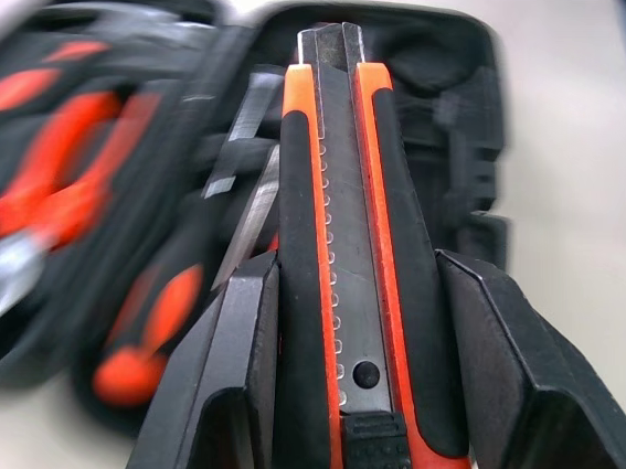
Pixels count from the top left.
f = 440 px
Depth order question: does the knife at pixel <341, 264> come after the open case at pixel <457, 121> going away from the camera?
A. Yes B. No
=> B
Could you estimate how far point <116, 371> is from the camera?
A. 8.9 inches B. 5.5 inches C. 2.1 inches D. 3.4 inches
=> B
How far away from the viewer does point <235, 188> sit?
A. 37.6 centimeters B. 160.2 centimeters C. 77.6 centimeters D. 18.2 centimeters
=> D
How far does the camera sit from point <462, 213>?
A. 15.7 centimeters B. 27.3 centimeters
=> A
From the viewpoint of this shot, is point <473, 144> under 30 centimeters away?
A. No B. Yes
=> B
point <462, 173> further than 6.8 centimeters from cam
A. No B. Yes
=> B
